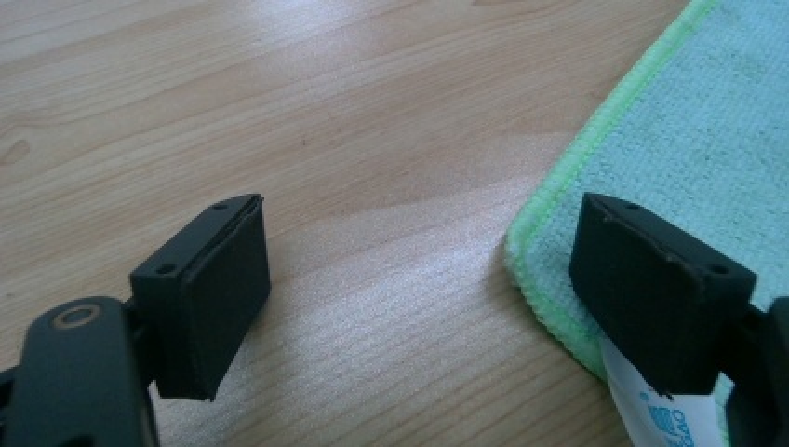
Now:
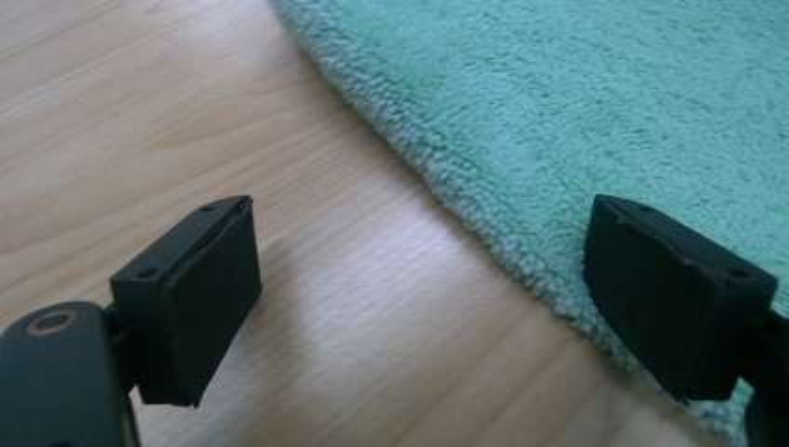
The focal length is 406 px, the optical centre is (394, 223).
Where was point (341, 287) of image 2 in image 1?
hidden
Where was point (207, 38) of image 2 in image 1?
[542, 36]
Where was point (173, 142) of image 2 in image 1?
[529, 130]
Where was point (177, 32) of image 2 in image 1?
[511, 25]
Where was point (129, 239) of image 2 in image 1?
[502, 217]
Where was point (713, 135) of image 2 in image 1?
out of view
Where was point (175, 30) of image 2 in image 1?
[509, 23]
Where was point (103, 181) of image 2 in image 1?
[464, 155]
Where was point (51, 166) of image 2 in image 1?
[409, 131]
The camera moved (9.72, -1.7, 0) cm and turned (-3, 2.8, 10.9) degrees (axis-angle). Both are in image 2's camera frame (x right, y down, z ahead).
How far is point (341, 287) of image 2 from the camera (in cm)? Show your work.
In image 1: hidden, so can't triangulate
Estimated depth ≈ 10.6 cm
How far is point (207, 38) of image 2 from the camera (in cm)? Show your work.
In image 1: (542, 36)
Lens distortion: small
Corrected for the turn = (542, 36) rotated by (3, -2.8, -10.9) degrees = (483, -11)
Disparity in x = 483 - 207 = 276 px
Pixels from centre = 483 - 394 = 89 px
Depth = (focal length × move right - pixels from centre × move ahead) / disparity = (406 × 9.72 - 89 × 0) / 276 = (3946.32 - 0) / 276 = 3946.32 / 276 = 14.3 cm
